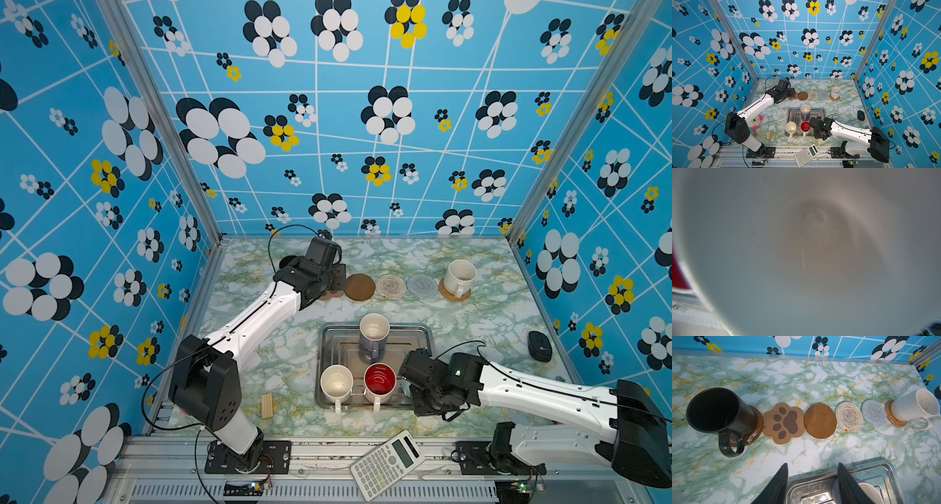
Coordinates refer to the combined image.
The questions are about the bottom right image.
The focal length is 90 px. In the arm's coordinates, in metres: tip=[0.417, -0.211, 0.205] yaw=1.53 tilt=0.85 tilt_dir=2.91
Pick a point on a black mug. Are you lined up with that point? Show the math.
Black mug: at (720, 411)
Spot straight below the gripper: (796, 458)
Error right in the picture: about -0.188 m
Error up in the picture: about 0.098 m
Picture right, in the arm's axes = (cos(yaw), sin(yaw)) = (cos(1.53), sin(1.53)) = (0.041, 0.999)
Picture up, in the arm's axes = (-sin(yaw), cos(yaw)) = (-0.999, 0.041)
Move = error right * picture right + error up * picture up = -0.188 * (0.041, 0.999) + 0.098 * (-0.999, 0.041) = (-0.106, -0.184) m
Goal = tip + move = (0.417, -0.211) + (-0.106, -0.184) = (0.311, -0.395) m
Distance to move = sqrt((-0.106)^2 + (-0.184)^2) = 0.212 m
Lined up (within 0.02 m)? 0.212 >= 0.02, so no
